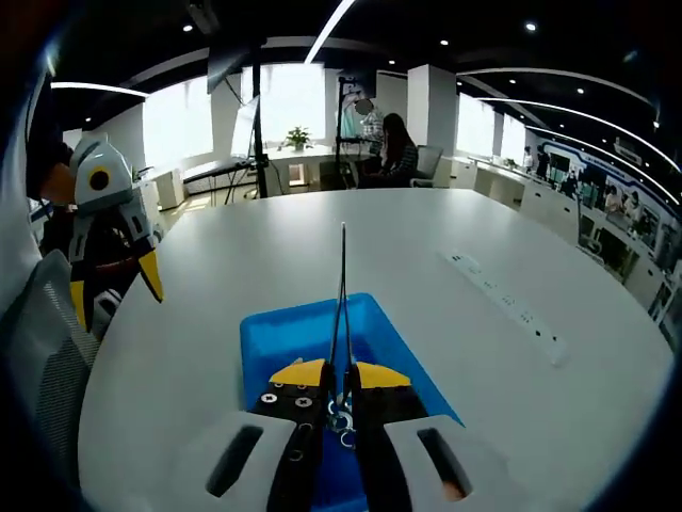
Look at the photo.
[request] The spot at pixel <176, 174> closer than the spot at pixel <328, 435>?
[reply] no
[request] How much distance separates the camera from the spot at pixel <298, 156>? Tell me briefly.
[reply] It's 2.06 m away.
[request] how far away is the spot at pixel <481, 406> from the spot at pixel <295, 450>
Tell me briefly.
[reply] The distance is about 0.19 m.
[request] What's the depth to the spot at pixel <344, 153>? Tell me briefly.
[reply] 1.97 m.
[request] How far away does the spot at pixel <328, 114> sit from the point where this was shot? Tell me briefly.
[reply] 3.48 m from the camera.
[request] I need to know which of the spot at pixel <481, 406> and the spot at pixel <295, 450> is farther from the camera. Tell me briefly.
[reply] The spot at pixel <481, 406> is the farther one.
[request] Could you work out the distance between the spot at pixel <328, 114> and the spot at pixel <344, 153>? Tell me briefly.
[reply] Somewhere around 2.23 m.
